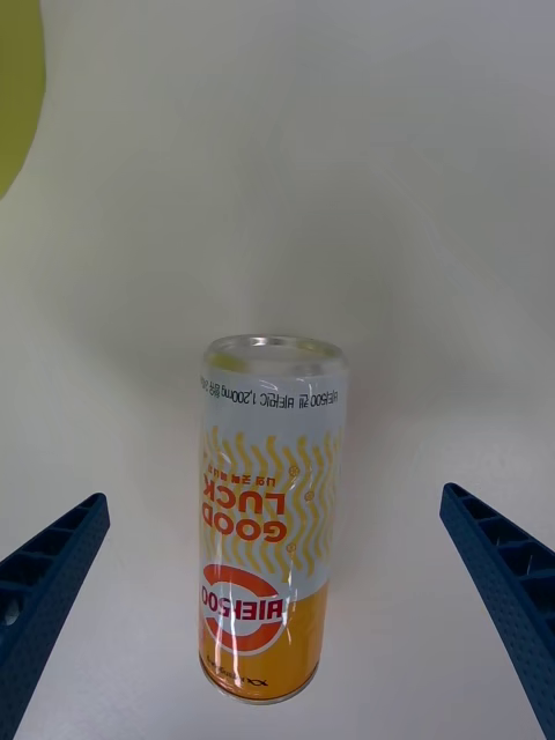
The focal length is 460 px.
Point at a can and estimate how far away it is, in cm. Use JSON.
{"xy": [264, 544], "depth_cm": 15.2}
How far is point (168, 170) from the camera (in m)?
0.182
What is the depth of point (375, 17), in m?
0.153
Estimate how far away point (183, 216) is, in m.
0.184
